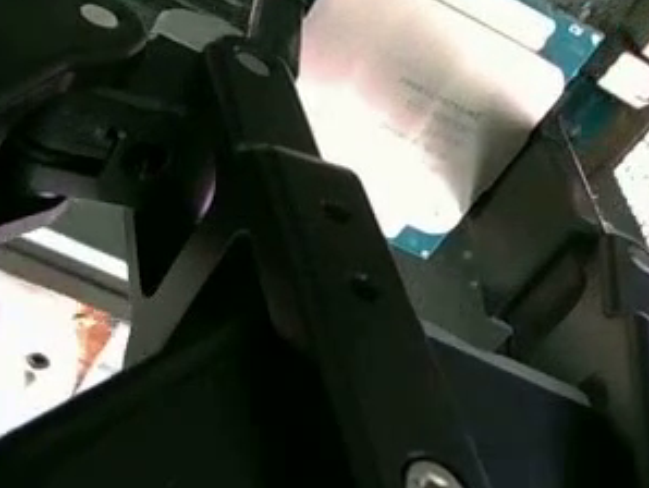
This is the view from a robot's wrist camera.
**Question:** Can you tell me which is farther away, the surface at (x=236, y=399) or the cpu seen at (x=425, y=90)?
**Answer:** the cpu seen at (x=425, y=90)

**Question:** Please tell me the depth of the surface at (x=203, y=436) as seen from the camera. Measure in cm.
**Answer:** 7.1 centimeters

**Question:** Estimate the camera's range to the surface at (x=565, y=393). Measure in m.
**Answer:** 0.096 meters

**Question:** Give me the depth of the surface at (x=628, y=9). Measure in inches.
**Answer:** 13.3 inches

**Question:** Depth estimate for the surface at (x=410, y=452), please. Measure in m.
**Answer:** 0.069 meters

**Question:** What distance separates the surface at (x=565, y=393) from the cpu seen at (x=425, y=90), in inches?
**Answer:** 2.5 inches

